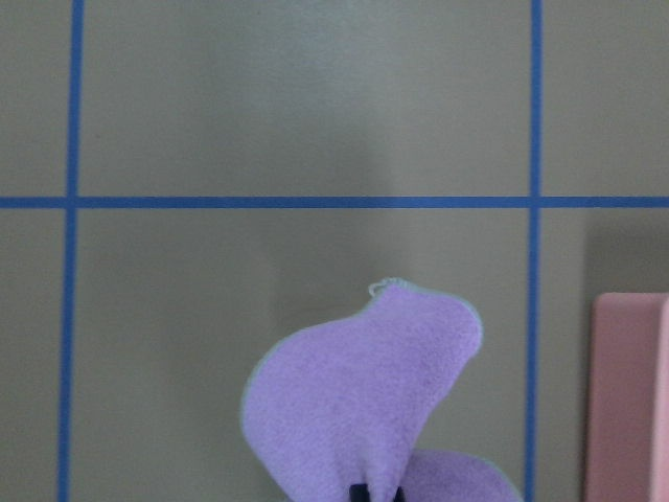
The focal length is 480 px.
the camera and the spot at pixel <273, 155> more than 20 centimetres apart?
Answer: Yes
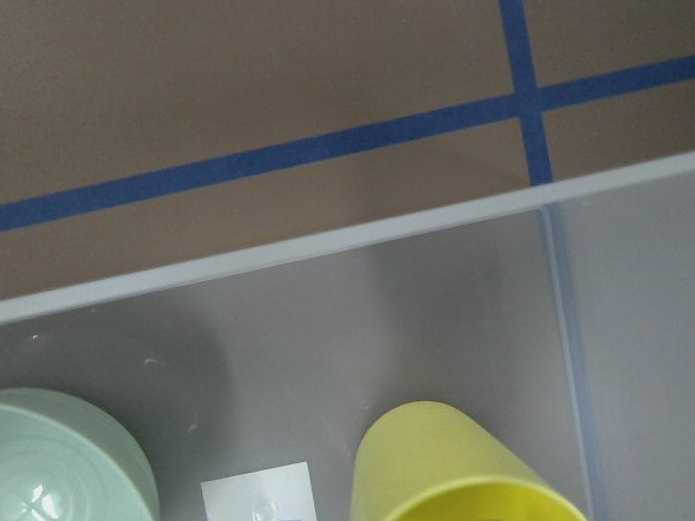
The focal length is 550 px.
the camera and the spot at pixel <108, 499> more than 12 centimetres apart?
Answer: Yes
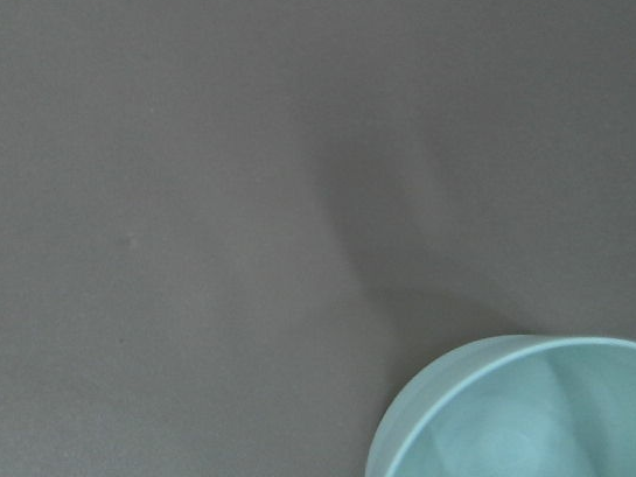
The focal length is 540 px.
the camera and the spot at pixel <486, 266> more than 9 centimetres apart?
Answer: Yes
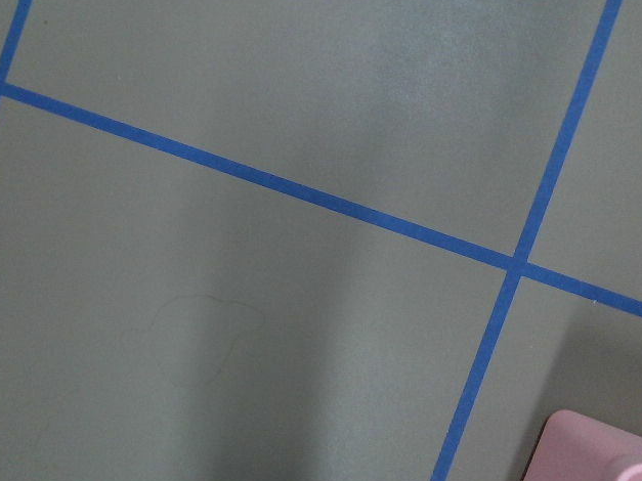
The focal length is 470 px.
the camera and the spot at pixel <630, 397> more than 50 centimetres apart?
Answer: No
